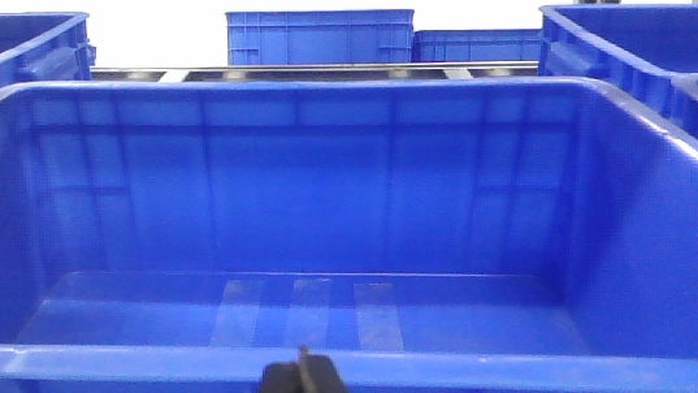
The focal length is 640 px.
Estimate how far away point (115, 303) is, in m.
0.497
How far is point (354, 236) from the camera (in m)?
0.508
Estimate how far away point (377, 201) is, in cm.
49.3
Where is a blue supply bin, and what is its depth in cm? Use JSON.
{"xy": [289, 38], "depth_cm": 144.7}
